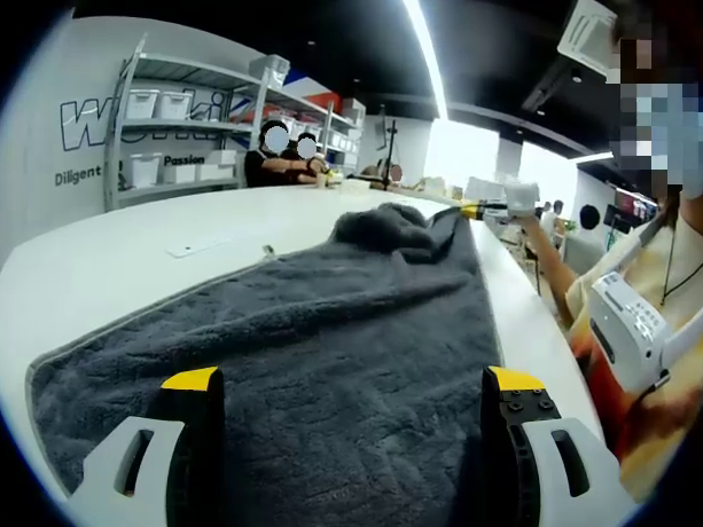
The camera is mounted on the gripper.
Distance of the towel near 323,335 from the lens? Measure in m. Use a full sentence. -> From where the picture was taken, the towel near 323,335 is about 0.197 m away.
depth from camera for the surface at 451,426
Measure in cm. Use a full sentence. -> Along the camera's viewing axis, the surface at 451,426 is 12.4 cm out.
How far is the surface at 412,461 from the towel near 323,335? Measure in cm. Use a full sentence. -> In the real scene, the surface at 412,461 and the towel near 323,335 are separated by 12.4 cm, point to point.
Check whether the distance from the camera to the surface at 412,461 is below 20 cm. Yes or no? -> yes
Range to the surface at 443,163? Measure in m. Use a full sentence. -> The distance between the lens and the surface at 443,163 is 5.545 m.
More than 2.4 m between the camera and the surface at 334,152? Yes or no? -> yes
